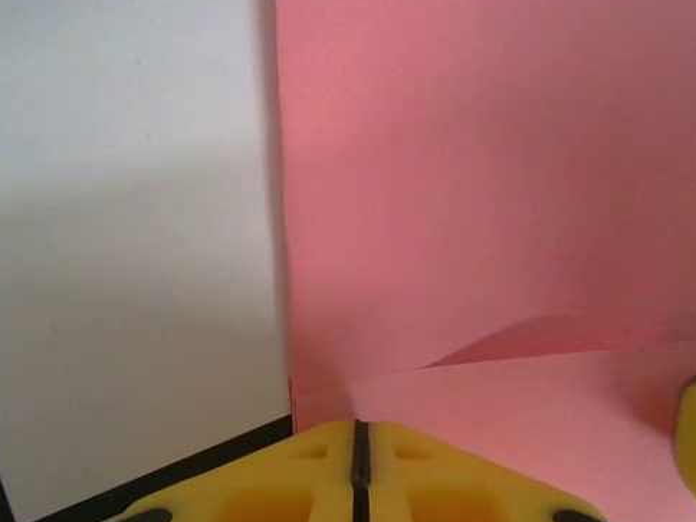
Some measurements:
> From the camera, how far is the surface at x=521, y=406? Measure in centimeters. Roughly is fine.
Close to 11 centimeters.
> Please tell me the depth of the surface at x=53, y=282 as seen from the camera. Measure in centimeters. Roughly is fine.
The surface at x=53, y=282 sits about 8 centimeters away.
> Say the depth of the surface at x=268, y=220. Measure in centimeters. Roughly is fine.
Its depth is about 9 centimeters.
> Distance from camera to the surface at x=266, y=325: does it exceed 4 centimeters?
Yes.
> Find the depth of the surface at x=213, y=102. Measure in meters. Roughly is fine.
It's roughly 0.09 meters from the lens.
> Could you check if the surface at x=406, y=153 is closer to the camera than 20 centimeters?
Yes.
